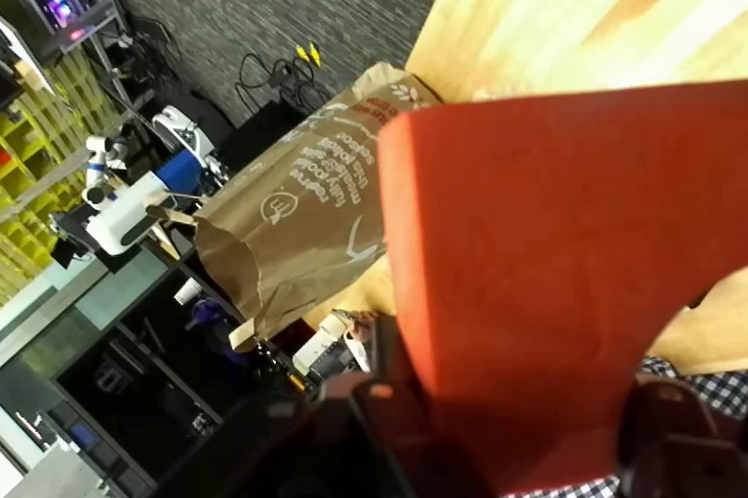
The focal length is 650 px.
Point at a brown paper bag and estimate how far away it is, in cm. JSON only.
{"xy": [287, 225], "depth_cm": 79.6}
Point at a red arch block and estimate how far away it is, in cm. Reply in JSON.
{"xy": [583, 203], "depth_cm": 11.5}
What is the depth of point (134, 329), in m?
3.106
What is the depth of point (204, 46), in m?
3.951
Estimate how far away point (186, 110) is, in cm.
467.5
